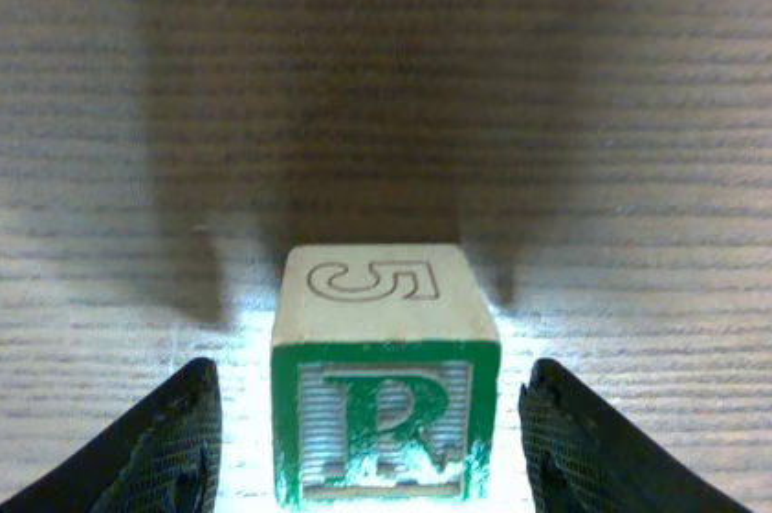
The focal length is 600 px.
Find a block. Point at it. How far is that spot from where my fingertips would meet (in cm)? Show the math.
Where the fingertips would meet: at (361, 394), depth ≈ 9.5 cm
Block: at (386, 360), depth ≈ 7.4 cm
Forward = object depth − fingertip depth = 7.4 − 9.5 = -2.1 cm
Right of the fingertips ≈ 0.3 cm
Down from the fingertips ≈ -1.2 cm
Straight-line distance = √(forward² + right² + down²) = √((-2.1)² + 0.3² + (-1.2)²) = 2.4 cm
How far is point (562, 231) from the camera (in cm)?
10.4
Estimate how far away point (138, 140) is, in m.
0.10
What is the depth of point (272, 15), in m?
0.09
